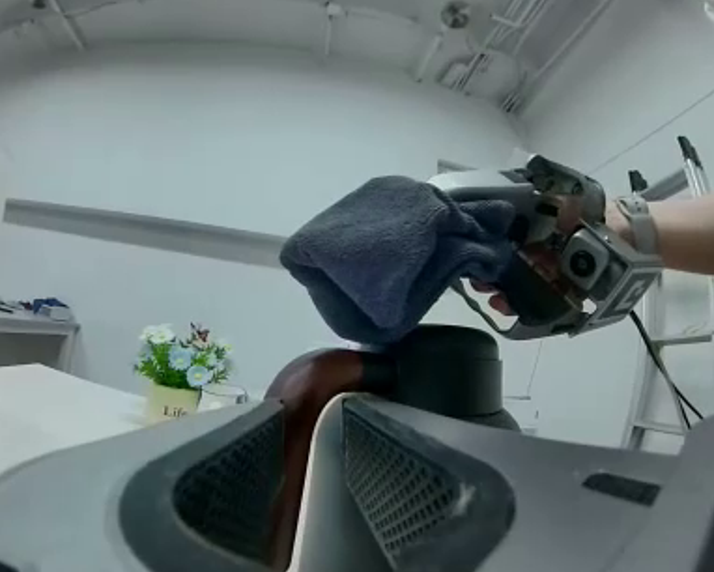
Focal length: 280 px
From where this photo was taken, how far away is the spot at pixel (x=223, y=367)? Looks like 456 millimeters.
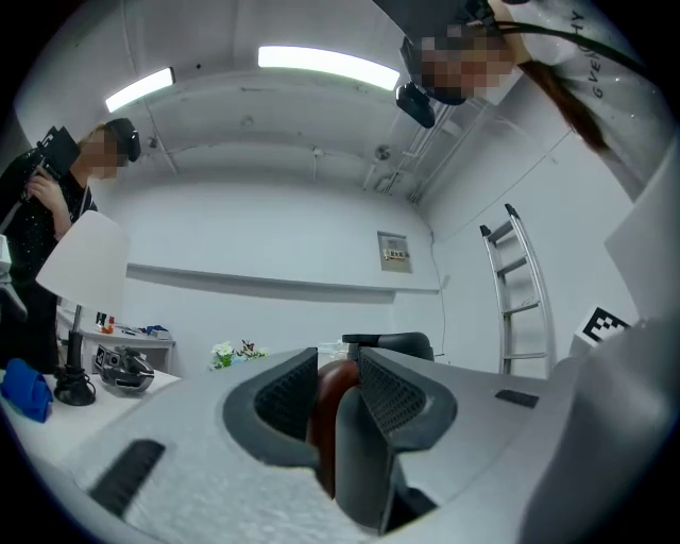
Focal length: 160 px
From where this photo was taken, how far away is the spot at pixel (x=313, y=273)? Looks like 1661 millimeters.
